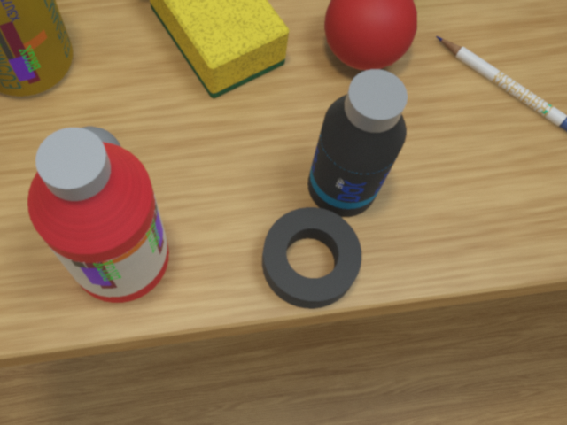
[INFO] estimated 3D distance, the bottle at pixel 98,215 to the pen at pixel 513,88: 31.4cm
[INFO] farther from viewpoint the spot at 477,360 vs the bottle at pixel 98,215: the spot at 477,360
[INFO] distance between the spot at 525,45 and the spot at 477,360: 82.8cm
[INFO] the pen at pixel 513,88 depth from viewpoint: 45.8cm
